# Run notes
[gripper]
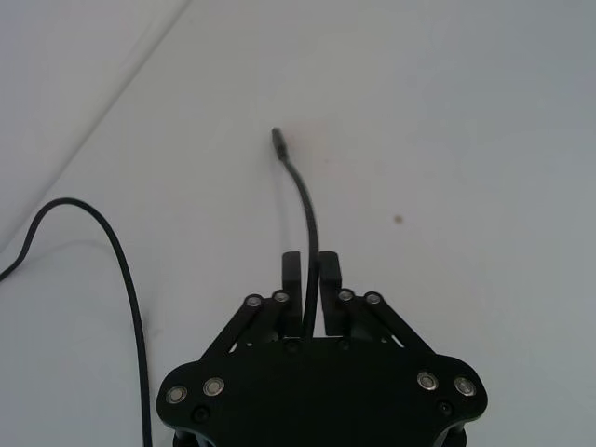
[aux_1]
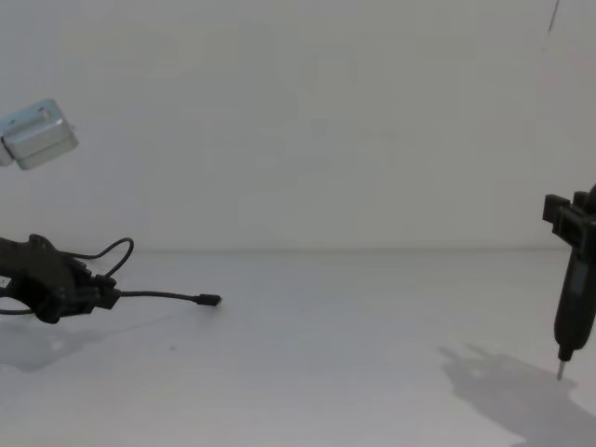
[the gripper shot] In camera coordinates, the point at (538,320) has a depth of 178 millimeters.
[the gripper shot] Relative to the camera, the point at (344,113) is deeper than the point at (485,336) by 93 millimeters.
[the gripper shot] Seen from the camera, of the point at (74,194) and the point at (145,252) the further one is the point at (74,194).
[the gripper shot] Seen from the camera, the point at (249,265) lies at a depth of 227 millimeters.
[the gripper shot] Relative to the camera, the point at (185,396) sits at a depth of 95 millimeters.
